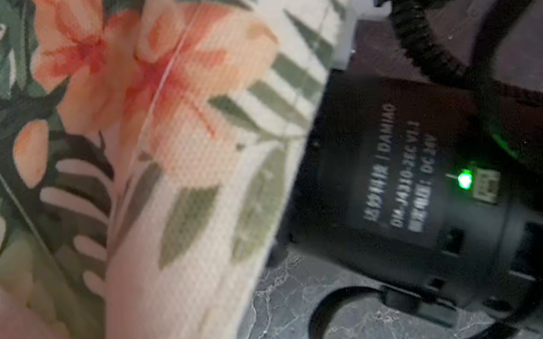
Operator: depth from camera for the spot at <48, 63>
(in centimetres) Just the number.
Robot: 10.9
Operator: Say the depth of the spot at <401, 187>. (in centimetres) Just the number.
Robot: 13.3
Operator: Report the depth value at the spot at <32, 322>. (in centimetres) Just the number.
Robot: 9.7
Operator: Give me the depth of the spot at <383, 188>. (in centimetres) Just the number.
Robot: 13.3
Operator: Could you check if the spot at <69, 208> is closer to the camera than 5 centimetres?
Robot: No.
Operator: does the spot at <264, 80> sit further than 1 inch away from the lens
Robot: Yes.
